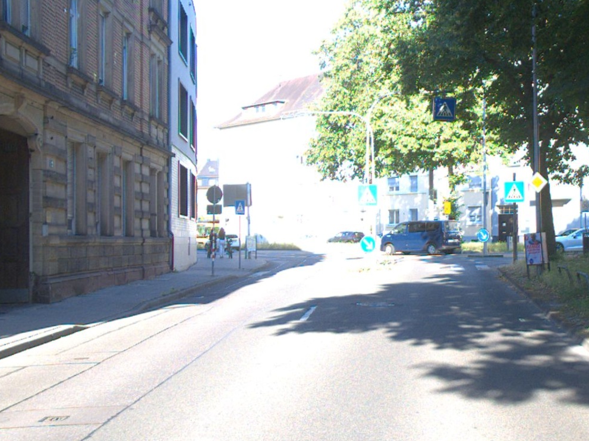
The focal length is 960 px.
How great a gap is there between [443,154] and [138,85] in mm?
32040

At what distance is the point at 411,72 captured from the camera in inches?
1184

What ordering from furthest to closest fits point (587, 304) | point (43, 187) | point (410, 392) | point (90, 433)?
point (43, 187), point (587, 304), point (410, 392), point (90, 433)

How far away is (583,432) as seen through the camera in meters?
7.06

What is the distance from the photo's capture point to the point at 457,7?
21.4 meters

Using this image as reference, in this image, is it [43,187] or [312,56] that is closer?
[43,187]

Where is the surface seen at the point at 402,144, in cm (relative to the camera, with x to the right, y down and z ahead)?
(667, -450, 5932)

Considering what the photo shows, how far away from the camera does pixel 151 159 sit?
31878 mm

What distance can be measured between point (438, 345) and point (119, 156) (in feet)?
56.8

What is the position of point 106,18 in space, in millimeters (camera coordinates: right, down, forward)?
(-5116, -5272, 27051)

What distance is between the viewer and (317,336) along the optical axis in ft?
44.5

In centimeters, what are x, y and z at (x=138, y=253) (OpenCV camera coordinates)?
(-473, 95, 3011)

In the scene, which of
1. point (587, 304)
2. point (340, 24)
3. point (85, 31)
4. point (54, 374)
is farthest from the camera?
point (340, 24)

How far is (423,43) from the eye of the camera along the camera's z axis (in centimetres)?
3089

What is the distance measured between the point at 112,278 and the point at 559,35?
44.0 ft

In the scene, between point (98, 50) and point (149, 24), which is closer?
point (98, 50)

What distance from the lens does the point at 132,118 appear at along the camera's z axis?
29529 millimetres

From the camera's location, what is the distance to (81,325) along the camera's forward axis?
55.0 feet

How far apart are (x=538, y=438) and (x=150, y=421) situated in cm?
304

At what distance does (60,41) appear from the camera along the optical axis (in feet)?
74.0

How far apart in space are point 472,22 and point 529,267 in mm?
7332

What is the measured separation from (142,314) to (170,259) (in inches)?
609

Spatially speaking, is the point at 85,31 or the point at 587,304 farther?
the point at 85,31
